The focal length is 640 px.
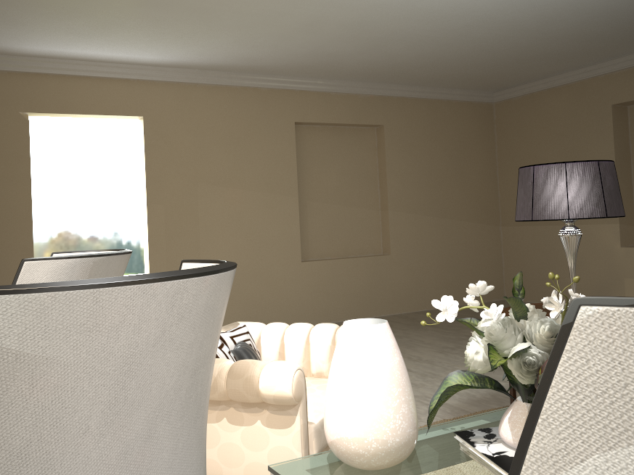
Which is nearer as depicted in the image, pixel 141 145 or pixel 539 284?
pixel 141 145

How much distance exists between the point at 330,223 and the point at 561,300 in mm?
4820

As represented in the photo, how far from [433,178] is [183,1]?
3.76 meters

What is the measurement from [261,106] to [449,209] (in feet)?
7.88

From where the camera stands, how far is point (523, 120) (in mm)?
6940

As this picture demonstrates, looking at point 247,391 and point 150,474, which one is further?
point 247,391

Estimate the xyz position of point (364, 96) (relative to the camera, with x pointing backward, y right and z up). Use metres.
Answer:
(-6.45, 0.48, 1.43)

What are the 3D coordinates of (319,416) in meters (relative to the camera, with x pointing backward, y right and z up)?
(-2.13, 0.01, -0.58)

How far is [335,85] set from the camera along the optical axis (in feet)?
20.5

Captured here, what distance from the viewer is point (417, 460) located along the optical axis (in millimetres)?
5878

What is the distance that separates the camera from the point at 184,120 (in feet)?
18.2

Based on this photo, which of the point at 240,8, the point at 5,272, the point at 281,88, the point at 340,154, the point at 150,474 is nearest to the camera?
the point at 150,474

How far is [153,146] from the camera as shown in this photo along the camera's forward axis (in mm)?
5408

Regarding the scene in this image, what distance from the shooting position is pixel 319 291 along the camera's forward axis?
6.19 meters

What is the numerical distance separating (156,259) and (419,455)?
2.88 metres

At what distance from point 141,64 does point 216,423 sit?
157 inches

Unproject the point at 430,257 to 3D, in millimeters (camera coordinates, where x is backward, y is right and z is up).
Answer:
(-6846, 1197, -212)

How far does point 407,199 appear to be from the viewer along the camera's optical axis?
671 centimetres

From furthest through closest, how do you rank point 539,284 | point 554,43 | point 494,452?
1. point 539,284
2. point 554,43
3. point 494,452

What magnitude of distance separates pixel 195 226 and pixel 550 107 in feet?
12.6

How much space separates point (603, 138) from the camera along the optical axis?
241 inches

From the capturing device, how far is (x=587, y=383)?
0.30m

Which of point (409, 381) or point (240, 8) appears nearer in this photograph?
point (409, 381)
